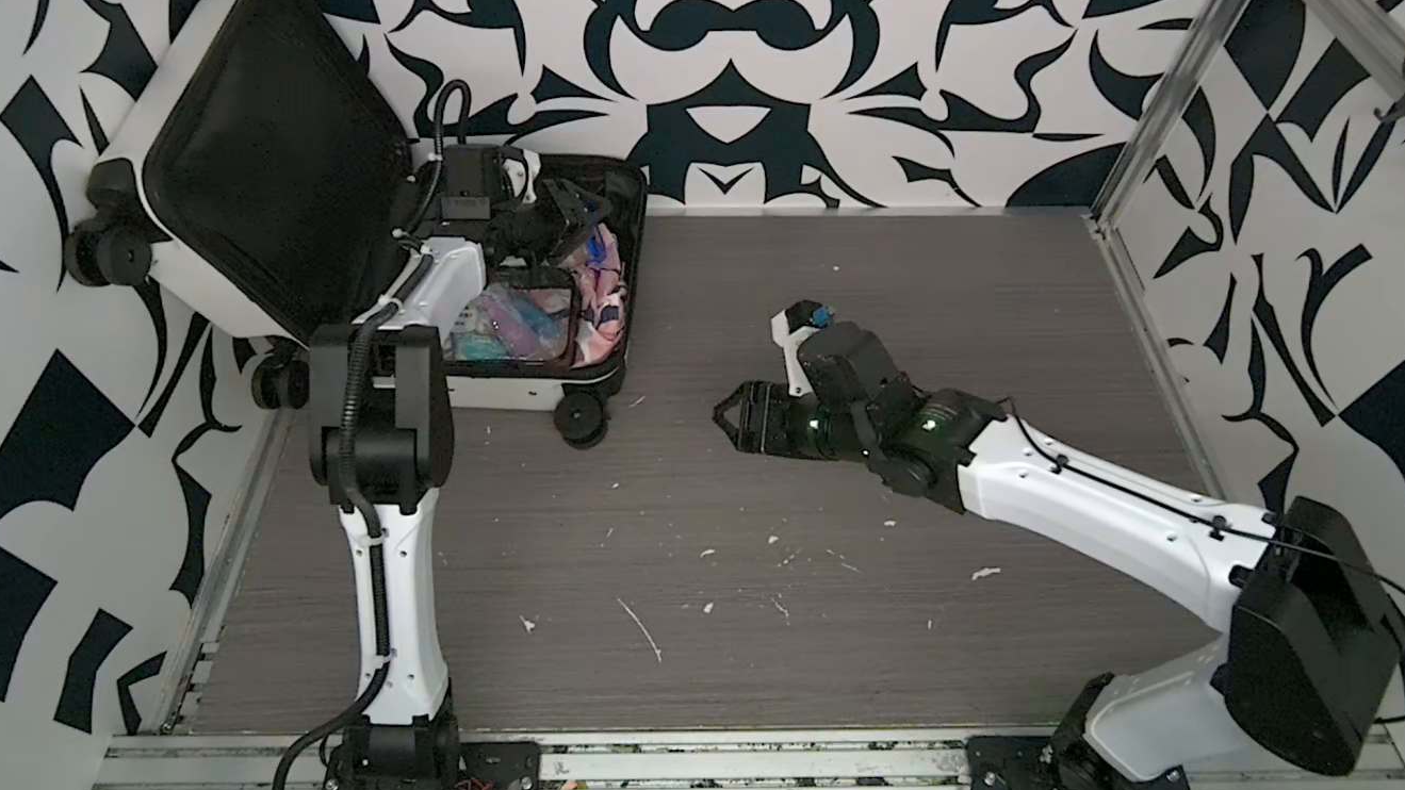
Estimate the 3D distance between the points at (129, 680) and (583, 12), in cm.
88.9
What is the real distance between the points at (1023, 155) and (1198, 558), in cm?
86.3
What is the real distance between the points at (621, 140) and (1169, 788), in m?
0.976
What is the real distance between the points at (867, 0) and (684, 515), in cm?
68.1
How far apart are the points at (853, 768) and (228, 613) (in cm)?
67.7
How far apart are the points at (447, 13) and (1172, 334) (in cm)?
107.9
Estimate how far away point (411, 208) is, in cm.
112.4
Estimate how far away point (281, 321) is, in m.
0.875
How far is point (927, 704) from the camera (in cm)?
80.8
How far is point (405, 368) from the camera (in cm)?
60.1
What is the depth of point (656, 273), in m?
1.198
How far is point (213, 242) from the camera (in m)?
0.817
